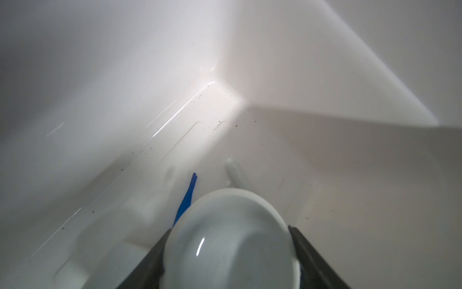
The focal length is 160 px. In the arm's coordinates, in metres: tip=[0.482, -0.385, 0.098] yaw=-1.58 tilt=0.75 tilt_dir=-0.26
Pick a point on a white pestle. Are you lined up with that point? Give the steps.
White pestle: at (233, 171)
Going straight down, the gripper lands at: (212, 217)
Offset right in the picture ≈ 0.022 m
Offset up in the picture ≈ 0.044 m
Picture right, in the arm's axes = (cos(yaw), sin(yaw)) = (cos(-1.58), sin(-1.58)) = (-0.009, -1.000)
Picture up, in the arm's axes = (-sin(yaw), cos(yaw)) = (1.000, -0.009)
Move = offset right × picture right + offset up × picture up = 0.022 × (-0.009, -1.000) + 0.044 × (1.000, -0.009) = (0.044, -0.022) m
Goal = tip + move = (0.482, -0.385) + (0.044, -0.022) = (0.526, -0.407) m
Distance to move = √(0.044² + (-0.022)²) = 0.049 m
Lined up (within 0.02 m)? 0.049 ≥ 0.02, so no
